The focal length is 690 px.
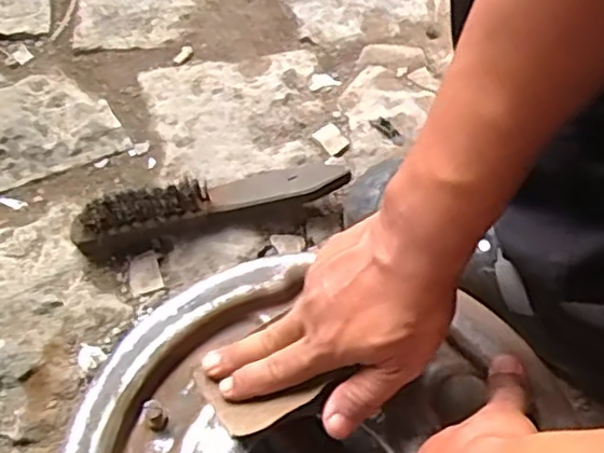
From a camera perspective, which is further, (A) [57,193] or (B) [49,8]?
(B) [49,8]

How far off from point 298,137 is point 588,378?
312mm

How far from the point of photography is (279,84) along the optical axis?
0.66m

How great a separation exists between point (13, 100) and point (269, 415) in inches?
16.41

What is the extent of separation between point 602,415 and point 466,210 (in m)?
0.27

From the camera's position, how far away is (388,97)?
0.65 meters

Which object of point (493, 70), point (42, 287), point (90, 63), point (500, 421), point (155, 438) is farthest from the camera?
point (90, 63)

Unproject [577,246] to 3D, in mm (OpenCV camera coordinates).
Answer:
(167, 12, 426)

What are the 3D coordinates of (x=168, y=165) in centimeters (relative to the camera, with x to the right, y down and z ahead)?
(-12.1, -5.5, 61.6)

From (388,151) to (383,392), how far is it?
0.940 ft

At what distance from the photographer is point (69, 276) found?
1.819ft

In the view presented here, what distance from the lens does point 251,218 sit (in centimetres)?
58.0

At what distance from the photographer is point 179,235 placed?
57.4 cm

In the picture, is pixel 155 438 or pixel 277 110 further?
pixel 277 110

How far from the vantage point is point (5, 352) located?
512 millimetres

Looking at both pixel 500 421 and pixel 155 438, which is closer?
pixel 500 421

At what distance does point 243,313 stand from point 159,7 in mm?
416

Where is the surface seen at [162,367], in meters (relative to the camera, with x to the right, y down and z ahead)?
(-0.088, 0.089, 0.428)

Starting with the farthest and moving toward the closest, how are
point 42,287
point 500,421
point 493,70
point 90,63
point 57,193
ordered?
point 90,63 > point 57,193 > point 42,287 > point 500,421 > point 493,70

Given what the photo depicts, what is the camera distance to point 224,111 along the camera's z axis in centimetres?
63.6

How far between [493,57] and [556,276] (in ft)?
0.59

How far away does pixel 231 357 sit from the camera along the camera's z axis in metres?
0.42

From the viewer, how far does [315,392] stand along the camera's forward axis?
0.40m
